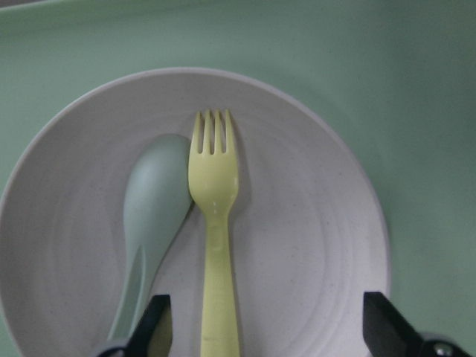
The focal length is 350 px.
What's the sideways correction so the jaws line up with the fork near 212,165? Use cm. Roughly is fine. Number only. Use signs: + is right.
-3
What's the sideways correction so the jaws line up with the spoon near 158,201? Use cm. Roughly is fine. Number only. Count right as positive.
-5
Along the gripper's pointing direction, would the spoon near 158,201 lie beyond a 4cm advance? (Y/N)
N
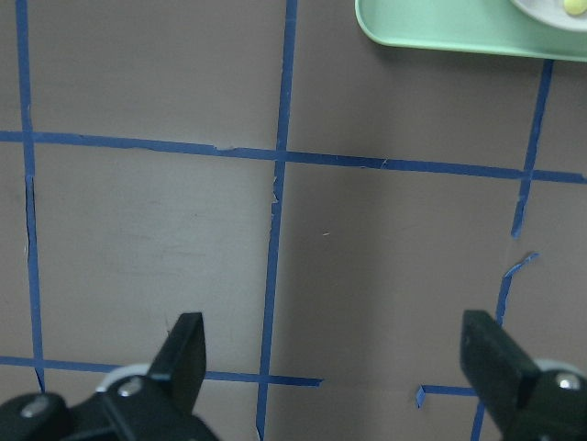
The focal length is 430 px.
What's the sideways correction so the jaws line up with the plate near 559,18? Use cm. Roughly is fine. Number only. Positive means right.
21
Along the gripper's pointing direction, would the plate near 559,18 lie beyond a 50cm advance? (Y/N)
N
